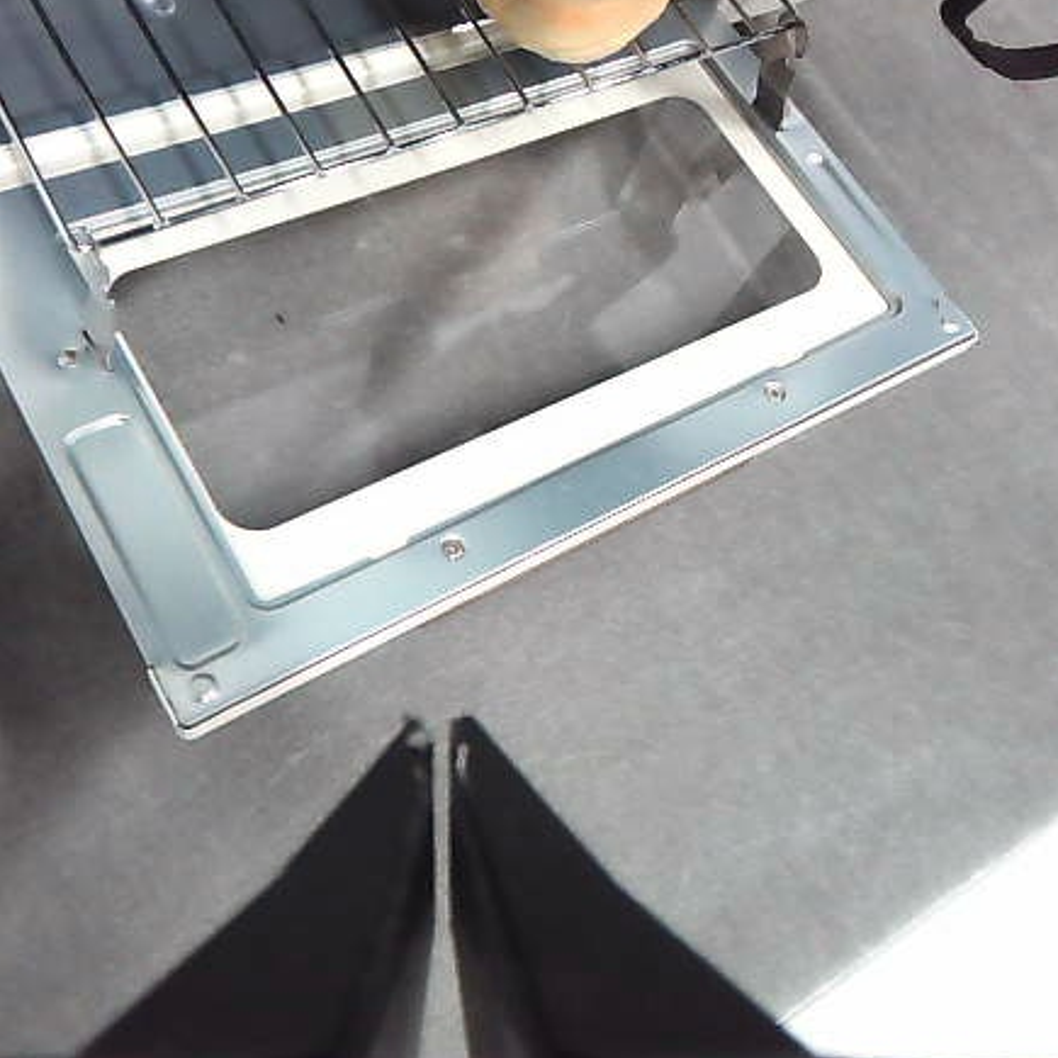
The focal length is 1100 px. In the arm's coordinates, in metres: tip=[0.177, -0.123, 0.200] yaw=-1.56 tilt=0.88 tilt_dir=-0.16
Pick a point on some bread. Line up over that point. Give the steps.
Bread: at (560, 6)
Going straight down, the gripper lands at: (308, 926)
Offset right in the picture ≈ 0.051 m
Offset up in the picture ≈ 0.235 m
Picture right, in the arm's axes = (cos(yaw), sin(yaw)) = (cos(-1.56), sin(-1.56)) = (0.011, -1.000)
Picture up, in the arm's axes = (-sin(yaw), cos(yaw)) = (1.000, 0.011)
Move = offset right × picture right + offset up × picture up = 0.051 × (0.011, -1.000) + 0.235 × (1.000, 0.011) = (0.236, -0.048) m
Target = tip + move = (0.177, -0.123) + (0.236, -0.048) = (0.413, -0.171) m
Distance to move = √(0.236² + (-0.048)²) = 0.241 m
Lined up already (within 0.02 m)? 0.241 ≥ 0.02, so no
